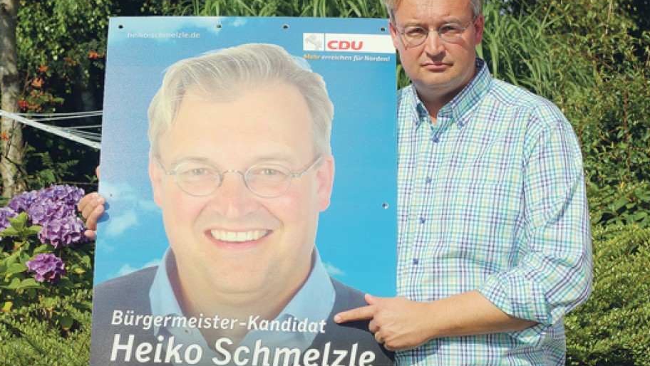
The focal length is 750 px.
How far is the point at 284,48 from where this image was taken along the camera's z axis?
2345 millimetres

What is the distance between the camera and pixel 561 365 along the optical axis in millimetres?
2158

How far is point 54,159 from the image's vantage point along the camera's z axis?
13.5 meters

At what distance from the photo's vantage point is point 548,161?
1.98 meters

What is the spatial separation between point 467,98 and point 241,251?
787 mm

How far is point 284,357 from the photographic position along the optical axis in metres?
2.16

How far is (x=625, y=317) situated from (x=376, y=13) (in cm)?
352

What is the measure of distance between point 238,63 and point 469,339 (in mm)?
1074

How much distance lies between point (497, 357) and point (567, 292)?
0.85 ft

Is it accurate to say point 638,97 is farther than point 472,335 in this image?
Yes

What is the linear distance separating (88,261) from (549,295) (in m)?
2.86

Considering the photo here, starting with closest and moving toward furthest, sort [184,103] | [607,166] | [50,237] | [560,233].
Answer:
[560,233] → [184,103] → [50,237] → [607,166]

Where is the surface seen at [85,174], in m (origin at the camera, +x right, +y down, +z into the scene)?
(-4.42, -0.16, 13.91)

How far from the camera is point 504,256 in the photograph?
201 cm

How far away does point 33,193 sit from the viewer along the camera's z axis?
4.29 metres

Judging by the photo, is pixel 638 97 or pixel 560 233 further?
pixel 638 97

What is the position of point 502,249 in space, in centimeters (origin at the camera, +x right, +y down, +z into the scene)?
(47, 18, 201)

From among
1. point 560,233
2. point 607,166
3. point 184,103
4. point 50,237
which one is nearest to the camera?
point 560,233

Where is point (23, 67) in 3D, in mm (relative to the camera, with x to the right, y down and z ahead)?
(-5093, -1954, 12696)

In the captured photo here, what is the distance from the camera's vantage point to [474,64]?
84.8 inches

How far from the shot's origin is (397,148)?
2.22 meters

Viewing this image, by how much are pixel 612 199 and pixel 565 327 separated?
2000 millimetres

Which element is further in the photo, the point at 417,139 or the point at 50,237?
the point at 50,237
